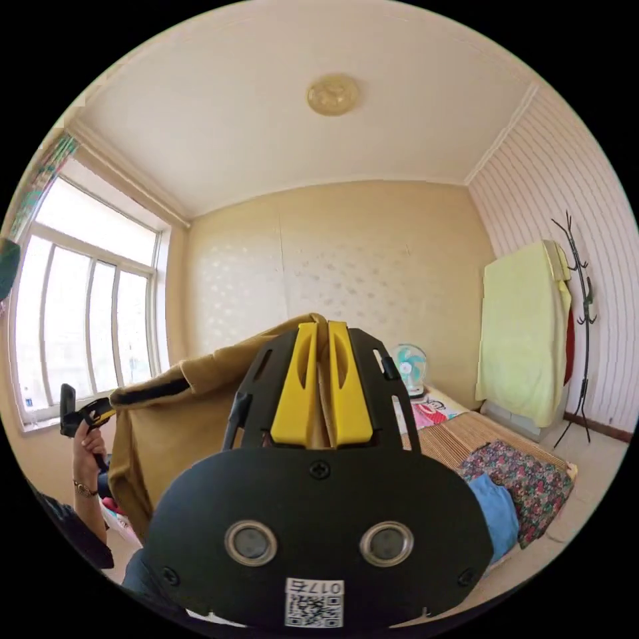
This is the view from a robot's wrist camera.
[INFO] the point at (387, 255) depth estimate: 1.546 m
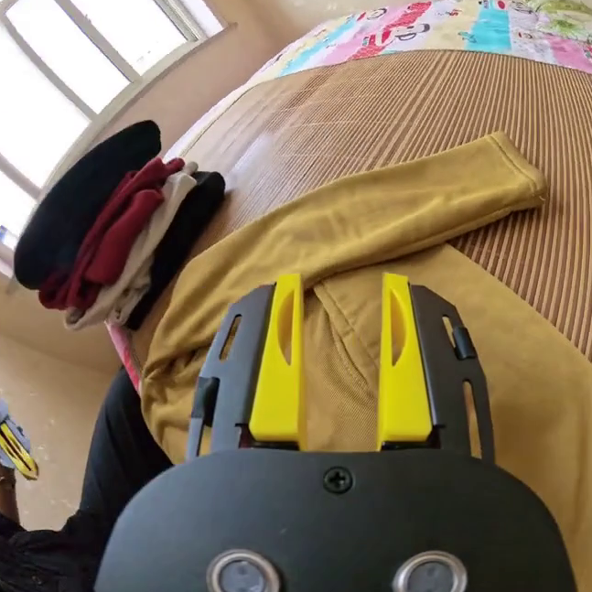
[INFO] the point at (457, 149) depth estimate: 0.193 m
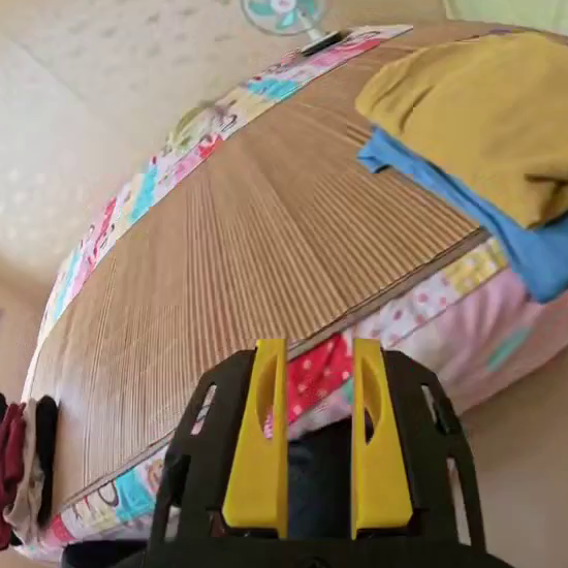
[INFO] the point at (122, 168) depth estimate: 1.340 m
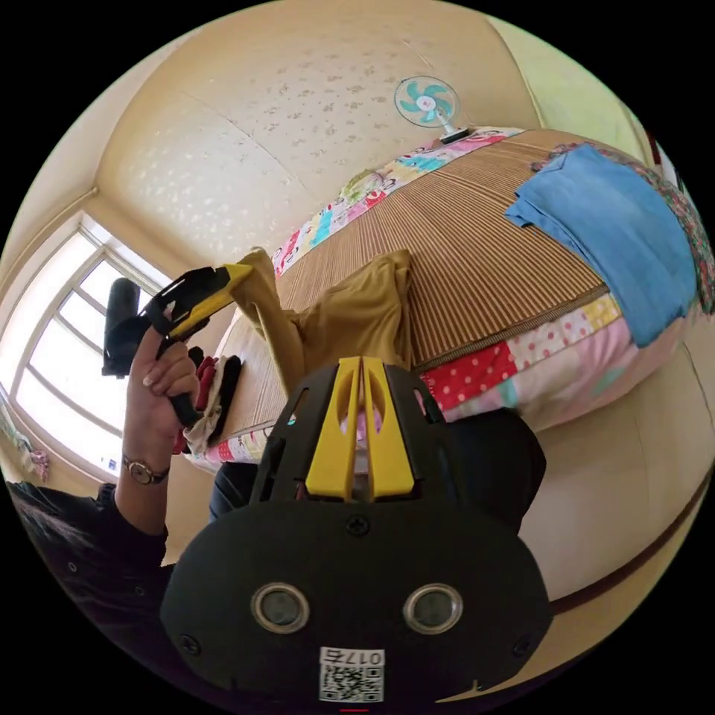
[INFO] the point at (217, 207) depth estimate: 1.098 m
